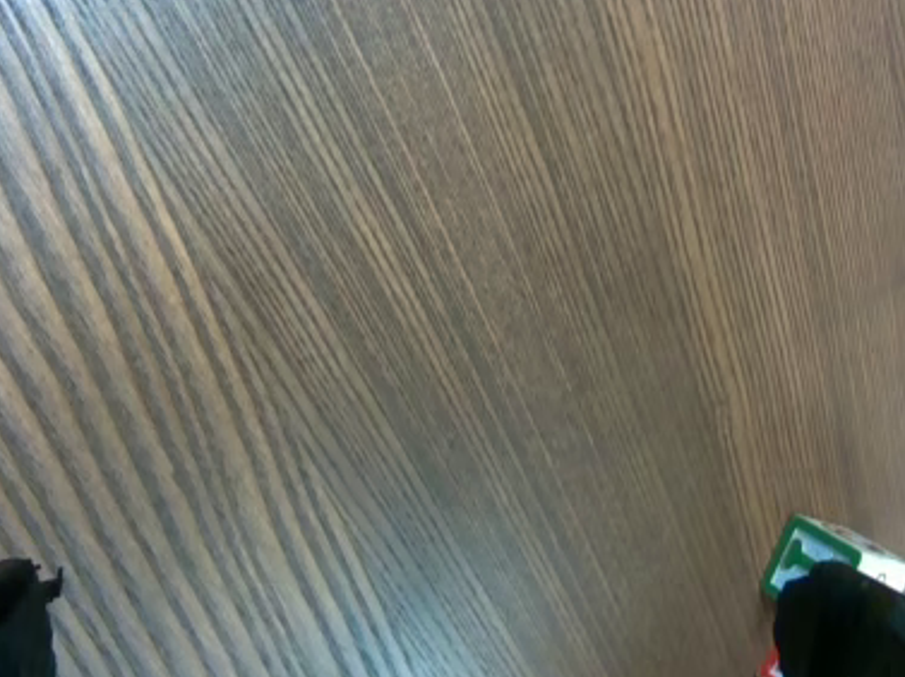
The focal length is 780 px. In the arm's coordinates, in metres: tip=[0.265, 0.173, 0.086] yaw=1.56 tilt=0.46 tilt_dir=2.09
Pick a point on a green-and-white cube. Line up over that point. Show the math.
Green-and-white cube: at (817, 541)
Going straight down, the gripper lands at: (259, 377)
Error right in the image ~ 0.185 m
Error up in the image ~ -0.077 m
Image right, in the arm's axes = (cos(yaw), sin(yaw)) = (cos(1.56), sin(1.56)) = (0.011, 1.000)
Image up, in the arm's axes = (-sin(yaw), cos(yaw)) = (-1.000, 0.011)
Move = error right * image right + error up * image up = 0.185 * (0.011, 1.000) + (-0.077) * (-1.000, 0.011) = (0.079, 0.184) m
Target = tip + move = (0.265, 0.173) + (0.079, 0.184) = (0.344, 0.357) m
Length of the move = sqrt(0.079**2 + 0.184**2) = 0.200 m
Lined up already (within 0.02 m)? 0.200 >= 0.02, so no
